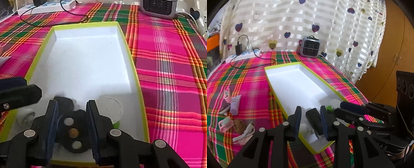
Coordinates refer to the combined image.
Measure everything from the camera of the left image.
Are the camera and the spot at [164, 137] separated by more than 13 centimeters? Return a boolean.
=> true
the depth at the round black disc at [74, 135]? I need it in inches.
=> 6 inches
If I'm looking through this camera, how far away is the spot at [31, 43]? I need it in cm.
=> 32 centimeters
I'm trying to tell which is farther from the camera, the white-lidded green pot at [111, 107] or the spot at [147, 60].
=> the spot at [147, 60]
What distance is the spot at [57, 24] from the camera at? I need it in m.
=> 0.39 meters
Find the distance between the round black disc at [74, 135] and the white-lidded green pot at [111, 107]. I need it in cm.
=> 5 centimeters
